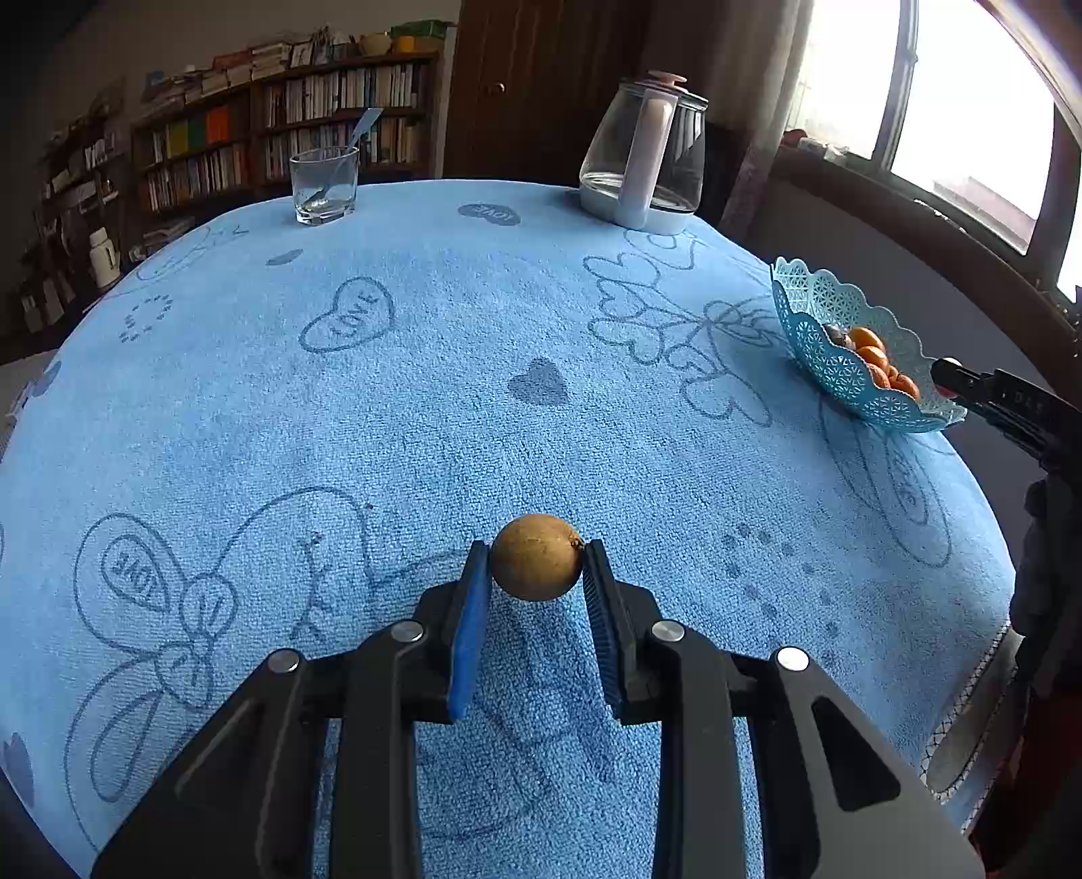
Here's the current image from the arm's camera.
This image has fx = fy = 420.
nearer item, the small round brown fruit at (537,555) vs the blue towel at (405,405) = The small round brown fruit
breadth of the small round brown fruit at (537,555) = 0.026 m
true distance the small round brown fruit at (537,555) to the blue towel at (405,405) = 0.109 m
